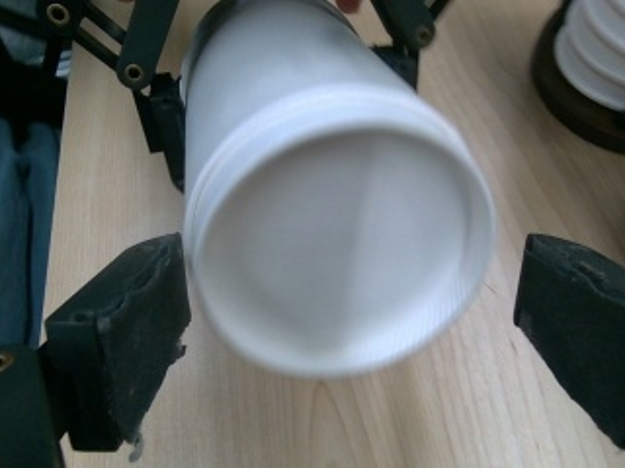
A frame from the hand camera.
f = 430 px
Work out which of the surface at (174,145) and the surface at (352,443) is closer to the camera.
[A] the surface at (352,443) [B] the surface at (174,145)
[B] the surface at (174,145)
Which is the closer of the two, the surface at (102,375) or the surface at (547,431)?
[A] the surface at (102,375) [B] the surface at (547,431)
[A] the surface at (102,375)
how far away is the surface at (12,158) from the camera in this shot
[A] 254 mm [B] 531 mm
[A] 254 mm
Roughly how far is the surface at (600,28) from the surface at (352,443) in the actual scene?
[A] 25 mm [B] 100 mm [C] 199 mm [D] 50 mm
[C] 199 mm
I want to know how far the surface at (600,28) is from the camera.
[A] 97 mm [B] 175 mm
[B] 175 mm
